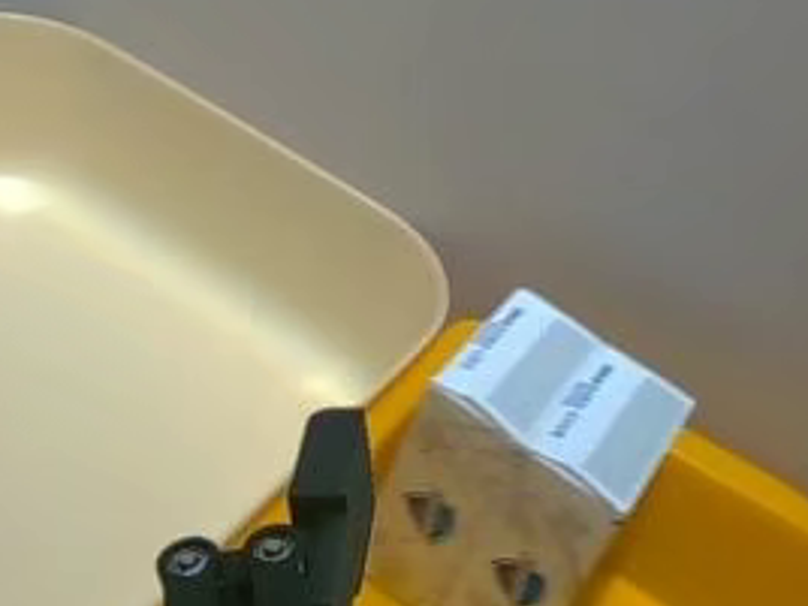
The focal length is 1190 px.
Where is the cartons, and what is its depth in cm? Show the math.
Position in the image: (526, 462)
Endpoints: (413, 420), (606, 549)
Apparent span = sqrt((606 - 413)^2 + (549 - 420)^2) = 232 px
Physical span ≈ 7.1 cm
Depth = focal length * physical span / apparent span = 1190 * 7.1 / 232 = 36.4 cm
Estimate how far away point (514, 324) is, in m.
0.386
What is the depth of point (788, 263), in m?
0.386
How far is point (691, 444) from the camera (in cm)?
41.6
